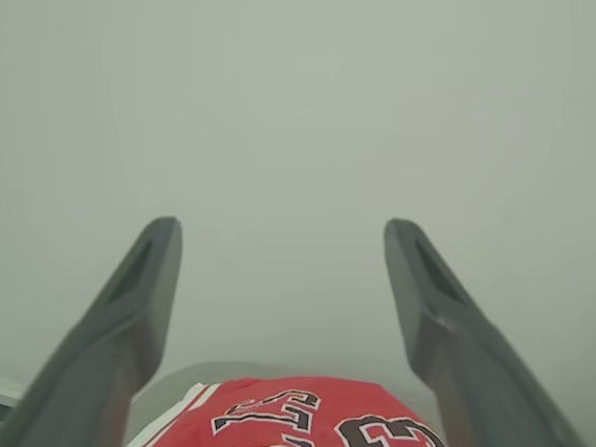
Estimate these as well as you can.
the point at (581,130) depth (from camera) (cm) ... 53.8
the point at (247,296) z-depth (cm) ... 67.4
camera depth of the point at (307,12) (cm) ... 56.6
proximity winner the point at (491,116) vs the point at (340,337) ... point at (491,116)
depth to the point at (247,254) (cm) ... 65.9
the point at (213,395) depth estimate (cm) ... 35.8
